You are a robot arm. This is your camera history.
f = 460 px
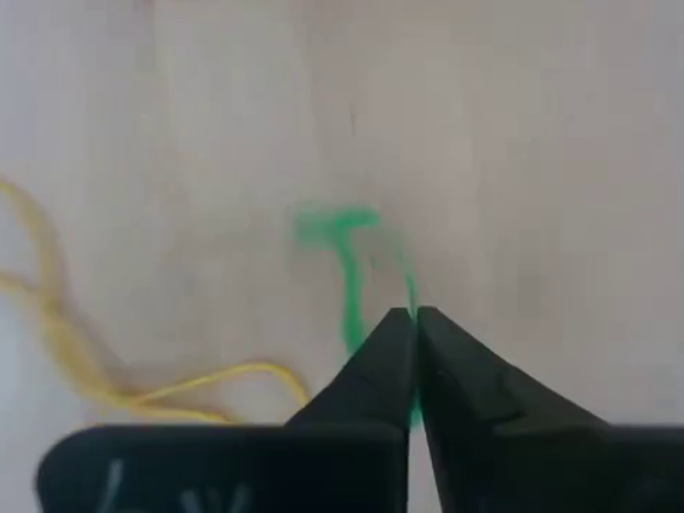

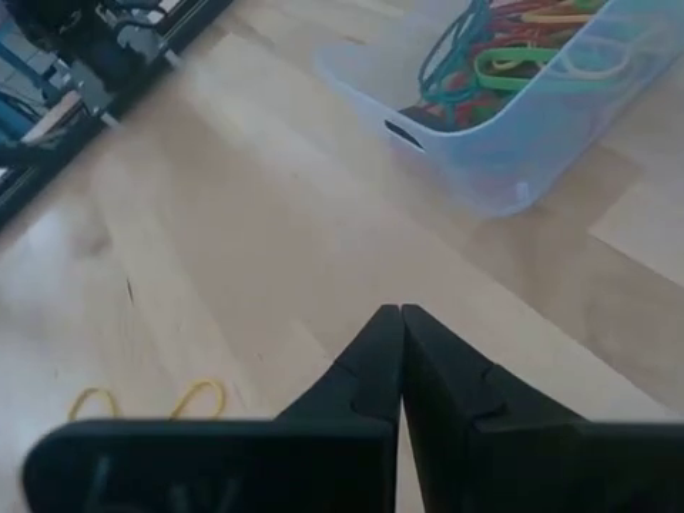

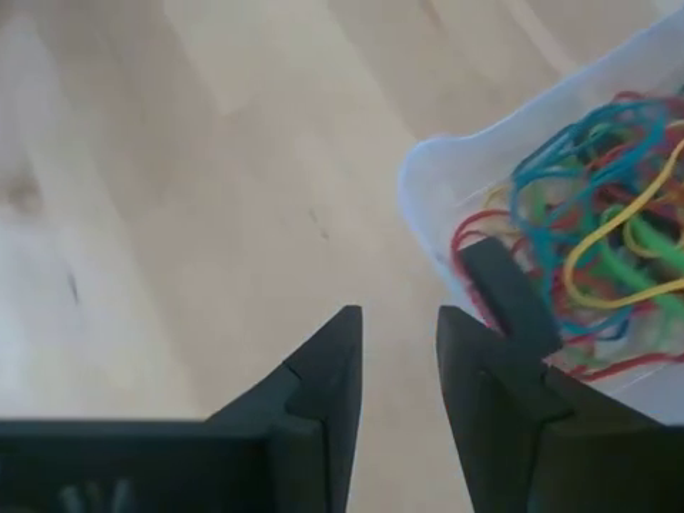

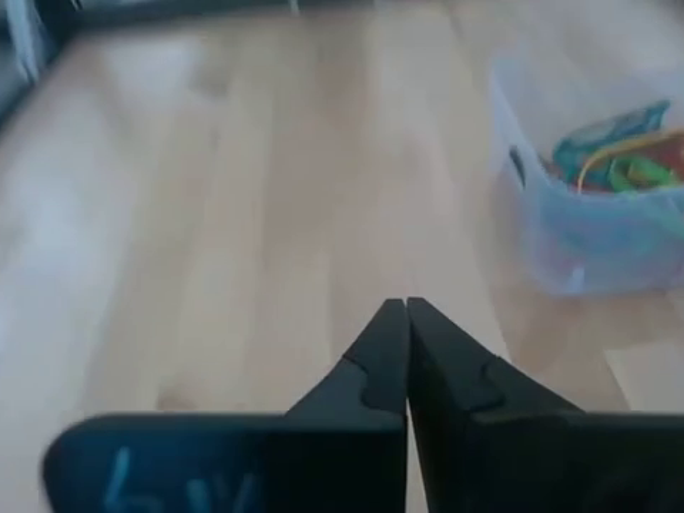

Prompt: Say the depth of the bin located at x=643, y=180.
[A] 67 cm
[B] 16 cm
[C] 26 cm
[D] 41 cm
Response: C

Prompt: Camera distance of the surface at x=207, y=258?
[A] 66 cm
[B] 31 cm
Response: B

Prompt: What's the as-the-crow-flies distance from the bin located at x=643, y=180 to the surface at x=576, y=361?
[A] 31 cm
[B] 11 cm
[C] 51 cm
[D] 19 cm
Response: B

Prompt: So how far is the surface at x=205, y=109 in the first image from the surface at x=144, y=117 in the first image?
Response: 2 cm

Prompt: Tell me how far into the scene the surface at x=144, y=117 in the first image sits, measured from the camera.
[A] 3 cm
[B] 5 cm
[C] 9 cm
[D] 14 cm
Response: D

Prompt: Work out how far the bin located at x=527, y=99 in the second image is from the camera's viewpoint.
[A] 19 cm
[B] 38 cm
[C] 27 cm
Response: A

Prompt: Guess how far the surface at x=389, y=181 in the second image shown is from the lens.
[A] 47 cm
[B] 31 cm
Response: B

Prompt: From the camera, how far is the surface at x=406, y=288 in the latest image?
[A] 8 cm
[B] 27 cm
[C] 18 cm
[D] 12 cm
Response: B

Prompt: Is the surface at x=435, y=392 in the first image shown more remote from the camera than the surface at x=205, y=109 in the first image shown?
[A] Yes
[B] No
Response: B

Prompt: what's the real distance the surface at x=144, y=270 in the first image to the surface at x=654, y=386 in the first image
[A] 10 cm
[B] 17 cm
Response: B

